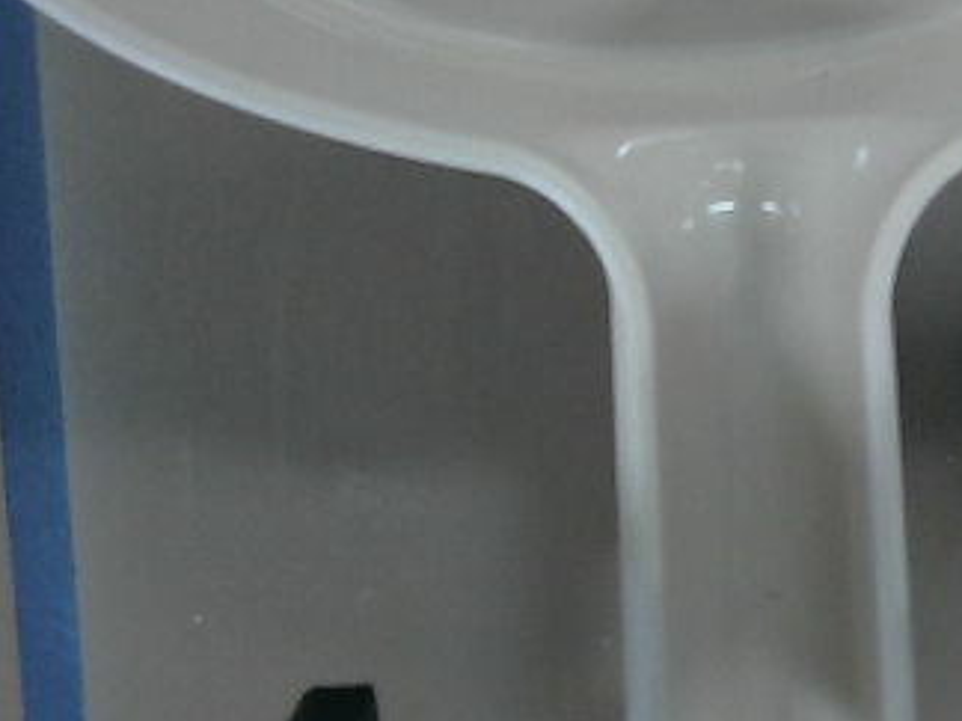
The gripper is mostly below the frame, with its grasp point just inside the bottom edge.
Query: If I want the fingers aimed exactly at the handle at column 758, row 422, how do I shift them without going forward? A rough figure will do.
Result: 3 mm to the left / 33 mm up.
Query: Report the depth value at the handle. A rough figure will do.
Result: 154 mm.
